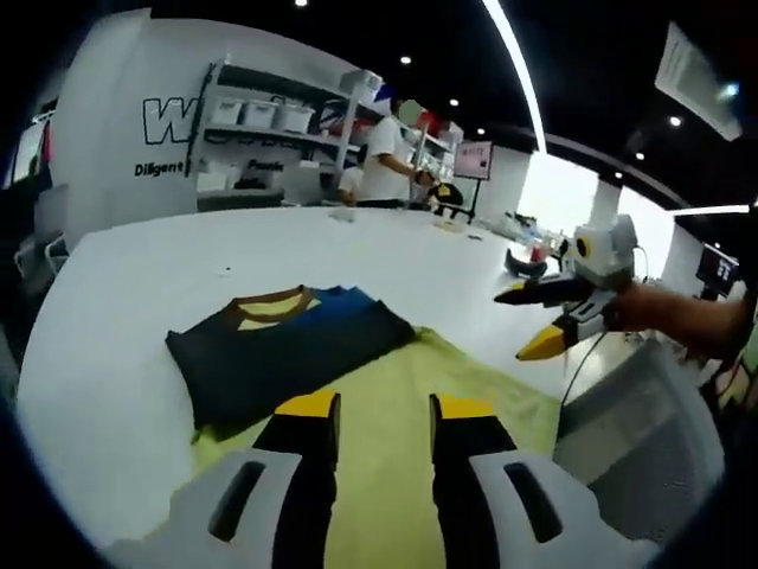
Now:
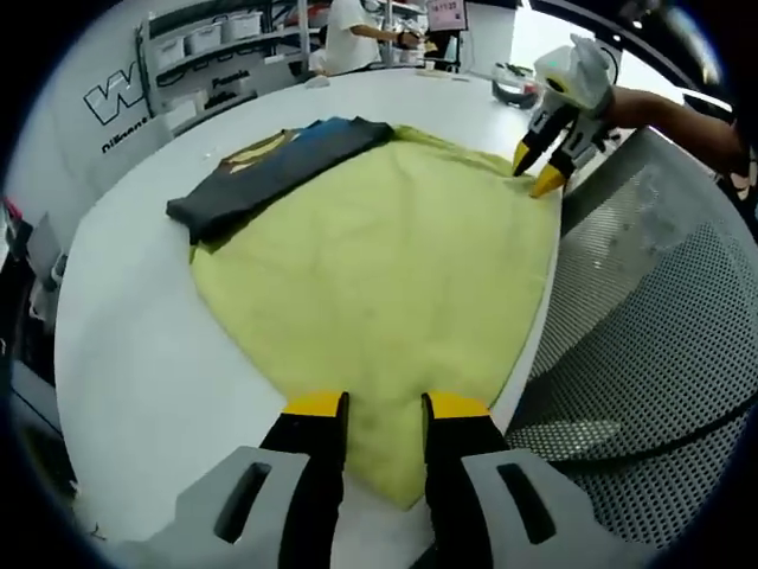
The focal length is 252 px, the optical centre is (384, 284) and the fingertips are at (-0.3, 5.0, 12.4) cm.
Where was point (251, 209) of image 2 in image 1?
[258, 409]
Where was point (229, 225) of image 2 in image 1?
[235, 418]
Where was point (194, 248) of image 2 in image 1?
[199, 432]
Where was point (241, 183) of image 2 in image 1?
[247, 355]
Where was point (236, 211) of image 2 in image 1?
[242, 404]
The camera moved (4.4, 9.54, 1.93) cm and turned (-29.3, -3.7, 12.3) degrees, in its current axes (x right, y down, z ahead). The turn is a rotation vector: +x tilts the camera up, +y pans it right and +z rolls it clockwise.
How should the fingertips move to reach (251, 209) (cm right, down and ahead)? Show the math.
Match in image 1: (258, 409)
Lens distortion: too large to triangulate
Estimated depth ≈ 20.7 cm
Right of the camera ≈ -12.6 cm
Down from the camera ≈ -7.1 cm
Offset = (right, down, depth) - fingertips = (-12.6, -7.1, 20.7) - (-0.3, 5.0, 12.4) = (-12.3, -12.1, 8.3) cm
Between the fingers? no
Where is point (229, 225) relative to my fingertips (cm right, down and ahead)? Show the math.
Match in image 1: (235, 418)
Lens distortion: too large to triangulate
Estimated depth ≈ 19.7 cm
Right of the camera ≈ -14.5 cm
Down from the camera ≈ -5.5 cm
Offset = (right, down, depth) - fingertips = (-14.5, -5.5, 19.7) - (-0.3, 5.0, 12.4) = (-14.2, -10.5, 7.3) cm
Between the fingers? no
